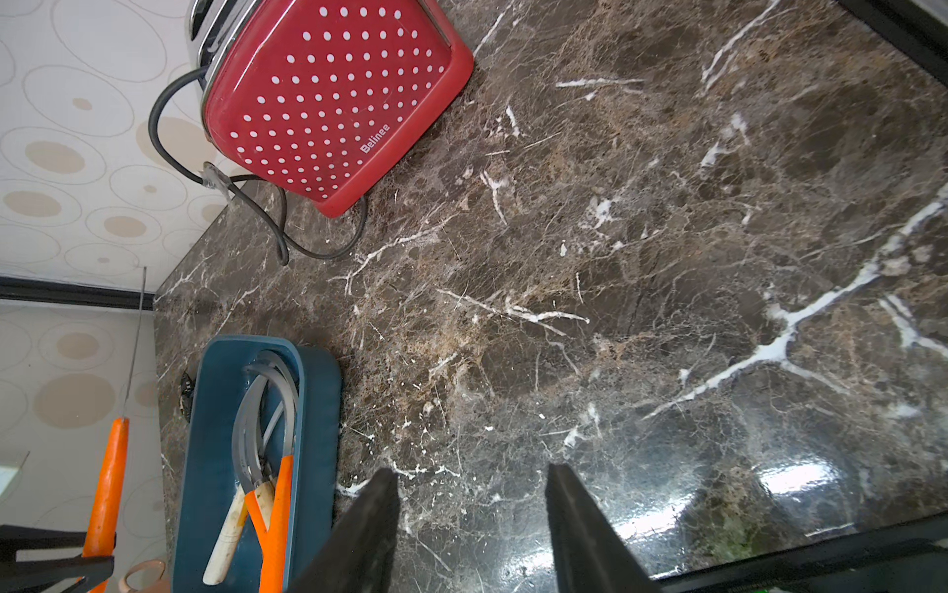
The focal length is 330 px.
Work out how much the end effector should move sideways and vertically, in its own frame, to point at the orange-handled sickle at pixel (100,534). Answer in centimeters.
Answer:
The alignment correction needed for the orange-handled sickle at pixel (100,534) in the tool frame is 32.3 centimeters left and 21.2 centimeters down.
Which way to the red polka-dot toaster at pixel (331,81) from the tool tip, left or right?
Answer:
I'd say left.
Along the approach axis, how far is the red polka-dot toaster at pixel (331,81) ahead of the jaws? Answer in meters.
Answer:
Close to 0.312 meters.
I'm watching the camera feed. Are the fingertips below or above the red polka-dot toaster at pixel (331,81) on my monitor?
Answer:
In the image, the fingertips are below the red polka-dot toaster at pixel (331,81).
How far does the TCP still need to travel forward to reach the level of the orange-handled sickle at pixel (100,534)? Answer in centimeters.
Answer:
The orange-handled sickle at pixel (100,534) is 10.4 centimeters ahead.
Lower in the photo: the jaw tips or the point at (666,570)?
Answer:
In the photo, the point at (666,570) appears lower than the jaw tips.
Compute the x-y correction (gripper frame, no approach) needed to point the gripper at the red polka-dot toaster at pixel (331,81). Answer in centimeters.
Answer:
Aligning the claw with the red polka-dot toaster at pixel (331,81) in gripper coordinates takes 14.2 centimeters left and 11.7 centimeters up.
